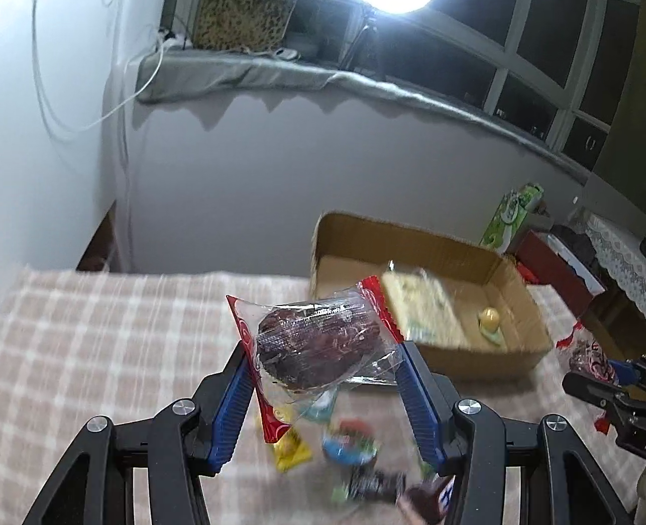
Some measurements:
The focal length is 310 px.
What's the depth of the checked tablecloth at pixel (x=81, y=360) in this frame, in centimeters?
20
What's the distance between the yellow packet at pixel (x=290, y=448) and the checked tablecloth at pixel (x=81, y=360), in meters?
0.19
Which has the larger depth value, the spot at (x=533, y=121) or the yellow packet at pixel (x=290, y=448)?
spot at (x=533, y=121)
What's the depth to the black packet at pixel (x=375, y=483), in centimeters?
18
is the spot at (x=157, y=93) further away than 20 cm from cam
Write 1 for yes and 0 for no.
1
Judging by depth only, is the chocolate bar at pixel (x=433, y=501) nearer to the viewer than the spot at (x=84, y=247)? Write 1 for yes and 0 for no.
1
